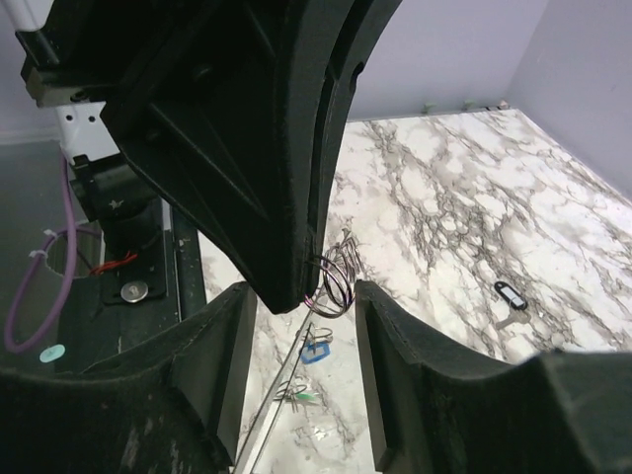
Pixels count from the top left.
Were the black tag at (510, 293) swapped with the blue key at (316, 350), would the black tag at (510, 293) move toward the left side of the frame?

yes

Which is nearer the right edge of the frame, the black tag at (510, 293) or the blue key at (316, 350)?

the black tag

